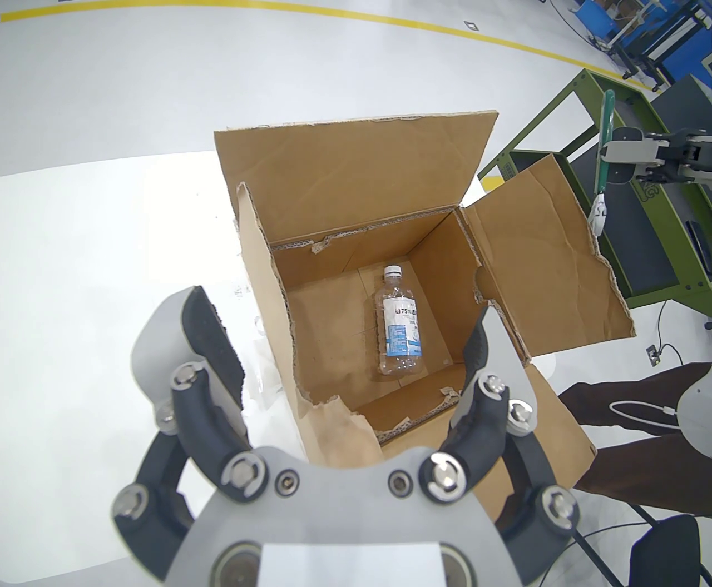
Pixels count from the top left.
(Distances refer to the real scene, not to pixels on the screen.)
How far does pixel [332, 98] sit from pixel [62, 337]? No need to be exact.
I get 161 centimeters.

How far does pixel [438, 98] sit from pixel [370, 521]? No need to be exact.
I get 220 centimeters.

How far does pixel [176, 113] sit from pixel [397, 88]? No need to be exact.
I get 127 centimeters.

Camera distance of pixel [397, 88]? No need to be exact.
It's about 160 centimeters away.

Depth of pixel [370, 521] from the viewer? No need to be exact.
It's 5 centimeters away.

